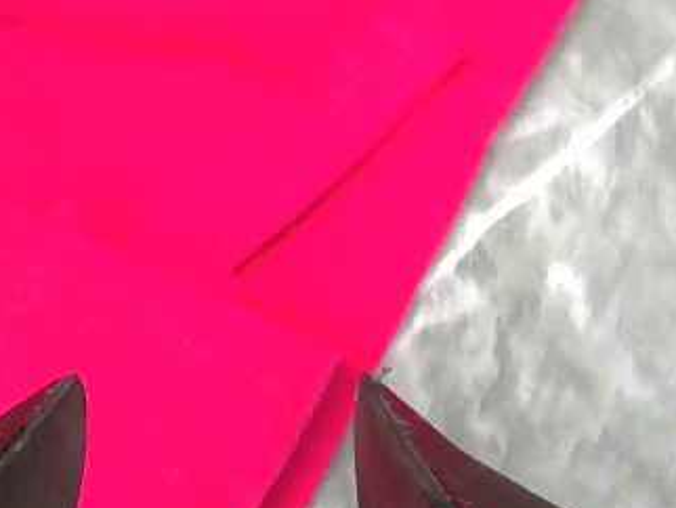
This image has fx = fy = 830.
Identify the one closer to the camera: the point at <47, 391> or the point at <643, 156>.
point at <47, 391>
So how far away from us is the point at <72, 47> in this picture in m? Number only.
0.228
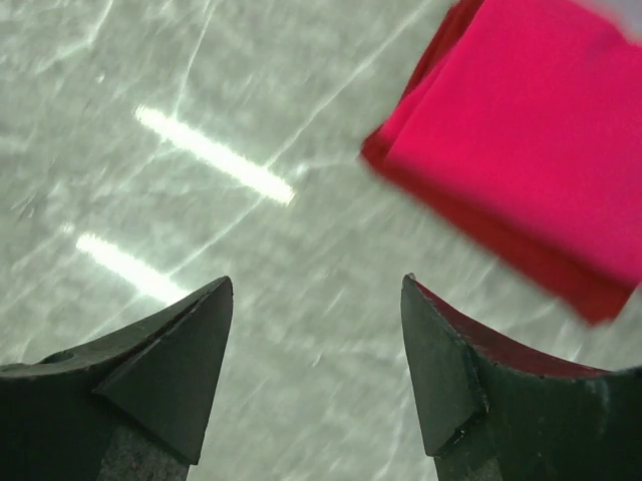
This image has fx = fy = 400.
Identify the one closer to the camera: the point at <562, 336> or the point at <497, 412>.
point at <497, 412>
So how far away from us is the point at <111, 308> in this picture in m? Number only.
0.393
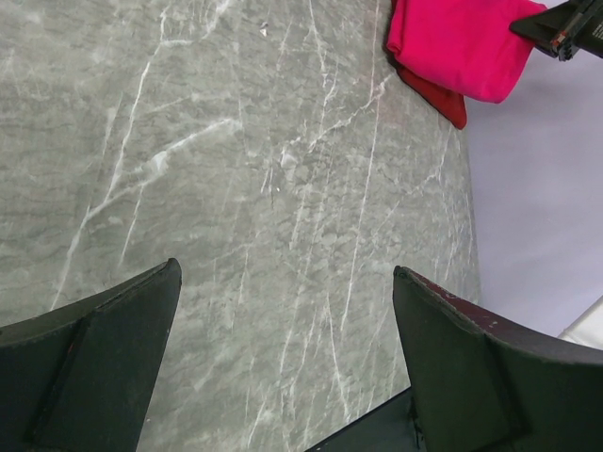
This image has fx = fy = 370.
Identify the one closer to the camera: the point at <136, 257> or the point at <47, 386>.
point at <47, 386>
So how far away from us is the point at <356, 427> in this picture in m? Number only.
0.415
